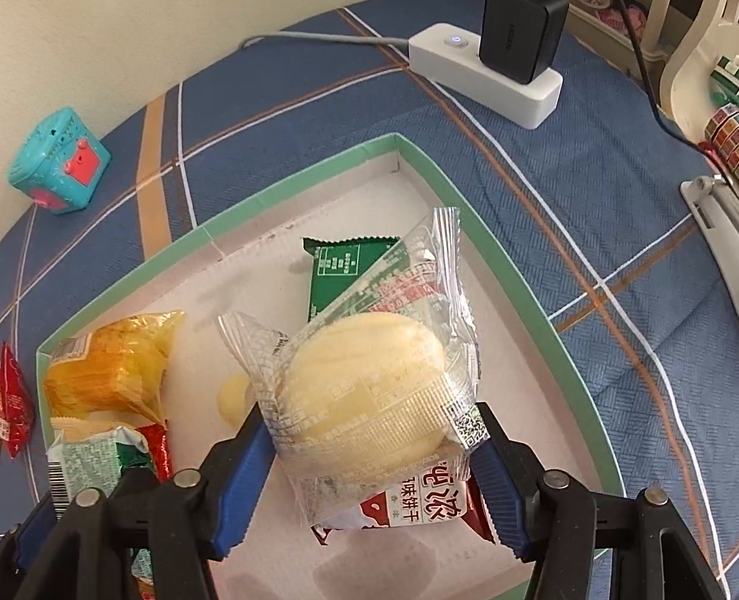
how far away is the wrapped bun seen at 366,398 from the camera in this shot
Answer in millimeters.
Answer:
~94 millimeters
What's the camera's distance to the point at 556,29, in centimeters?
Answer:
~15.3 centimeters
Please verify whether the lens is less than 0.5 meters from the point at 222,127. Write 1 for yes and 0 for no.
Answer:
1
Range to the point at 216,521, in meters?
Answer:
~0.062 meters
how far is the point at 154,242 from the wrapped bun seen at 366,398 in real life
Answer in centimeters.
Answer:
~20.8 centimeters
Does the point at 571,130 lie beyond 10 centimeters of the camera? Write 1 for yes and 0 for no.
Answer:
1
